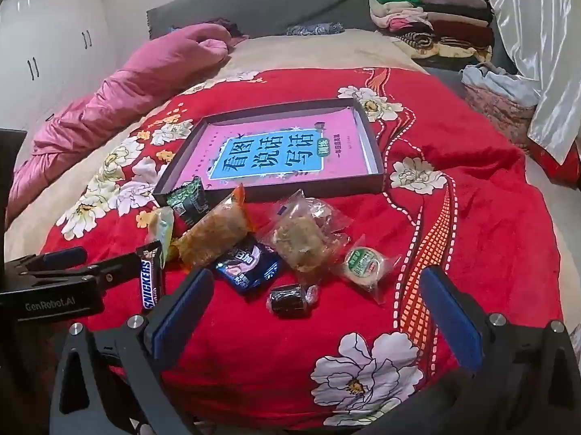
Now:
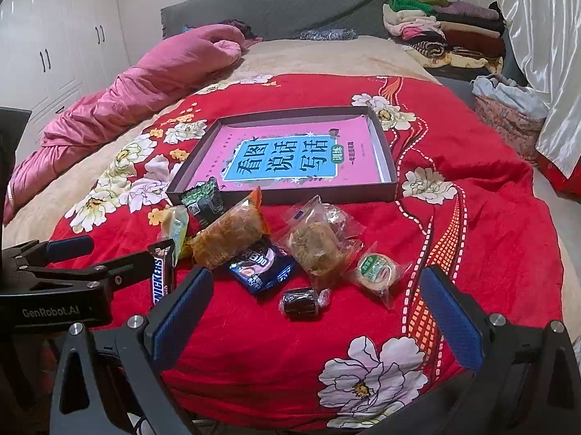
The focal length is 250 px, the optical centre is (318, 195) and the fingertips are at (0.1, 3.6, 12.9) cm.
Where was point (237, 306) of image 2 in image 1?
[225, 306]
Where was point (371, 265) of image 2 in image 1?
[358, 259]
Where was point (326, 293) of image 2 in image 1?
[314, 290]
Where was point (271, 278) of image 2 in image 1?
[258, 276]
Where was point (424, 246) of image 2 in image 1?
[414, 238]
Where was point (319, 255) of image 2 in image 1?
[304, 251]
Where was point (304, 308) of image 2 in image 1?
[292, 305]
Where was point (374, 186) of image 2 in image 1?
[361, 178]
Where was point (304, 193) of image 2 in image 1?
[289, 188]
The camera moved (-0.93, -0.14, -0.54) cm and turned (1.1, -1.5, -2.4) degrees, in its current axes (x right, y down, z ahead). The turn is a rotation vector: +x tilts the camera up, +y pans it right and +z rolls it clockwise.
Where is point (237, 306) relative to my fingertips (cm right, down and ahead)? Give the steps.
In image 1: (225, 306)
Lens distortion: too large to triangulate
Depth by eye ≈ 21.5 cm
Right of the camera ≈ -7.8 cm
Down from the camera ≈ 10.8 cm
Offset = (right, down, depth) − fingertips = (-7.8, 10.8, 21.5) − (0.1, 3.6, 12.9) = (-7.9, 7.2, 8.6) cm
Would the fingertips close on that exact spot? no
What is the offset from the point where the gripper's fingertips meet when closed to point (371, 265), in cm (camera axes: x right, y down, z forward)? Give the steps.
In image 1: (358, 259)
Lens distortion: small
With the camera's turn undone = (358, 259) rotated by (-1.1, 1.5, 2.4) degrees = (362, 266)
Disparity in x = 362 − 371 = -9 px, too small to triangulate
Depth by eye ≈ 21.0 cm
Right of the camera ≈ 4.7 cm
Down from the camera ≈ 6.2 cm
Offset = (right, down, depth) − fingertips = (4.7, 6.2, 21.0) − (0.1, 3.6, 12.9) = (4.6, 2.6, 8.1) cm
Would the fingertips close on that exact spot? no
